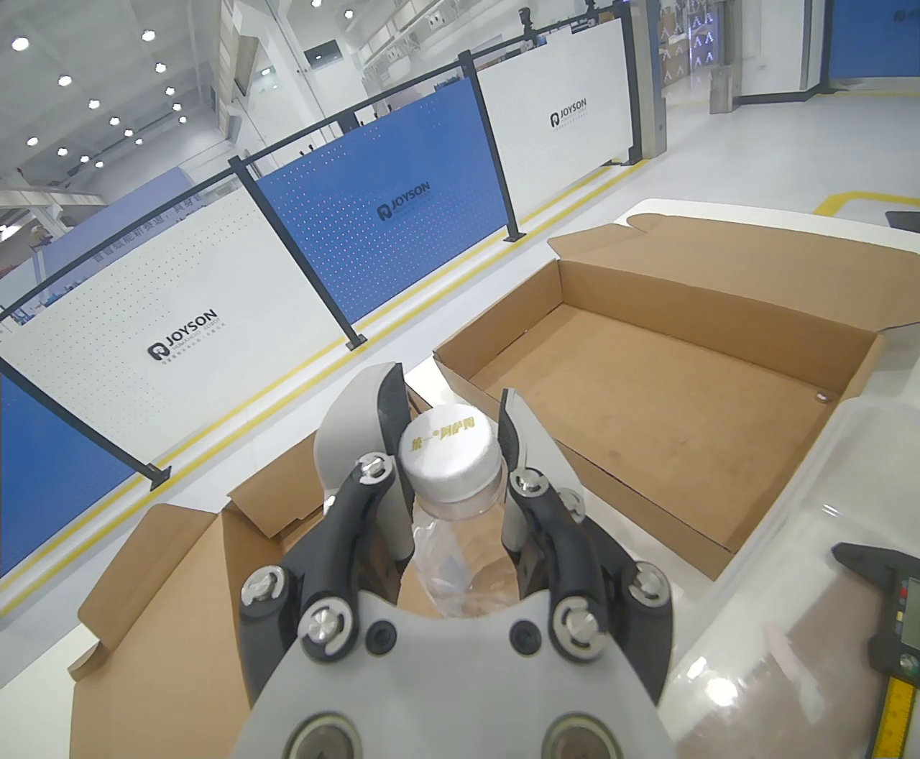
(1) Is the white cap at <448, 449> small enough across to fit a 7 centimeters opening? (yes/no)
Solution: Yes
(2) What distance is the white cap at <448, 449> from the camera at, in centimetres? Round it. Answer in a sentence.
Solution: The white cap at <448, 449> sits about 11 centimeters away.
